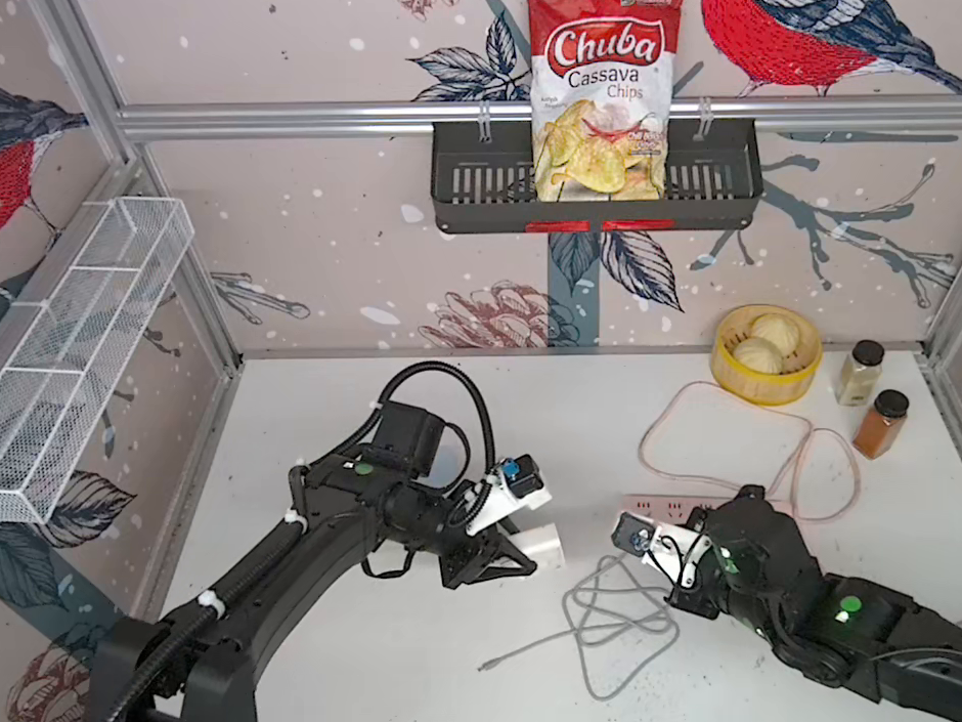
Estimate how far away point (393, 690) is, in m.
0.888
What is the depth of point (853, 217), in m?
1.123
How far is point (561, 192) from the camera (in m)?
0.891
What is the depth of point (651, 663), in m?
0.898
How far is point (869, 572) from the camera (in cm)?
98.0
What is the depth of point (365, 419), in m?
0.715
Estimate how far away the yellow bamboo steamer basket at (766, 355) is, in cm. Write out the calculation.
Real size ≈ 17.9 cm
Endpoints: (710, 355), (821, 355)
Size in pixels = 821 − 710 = 111 px
Focal length ≈ 740 px
Depth = focal length × real size ÷ size in pixels = 740 × 17.9 ÷ 111 = 119.3 cm
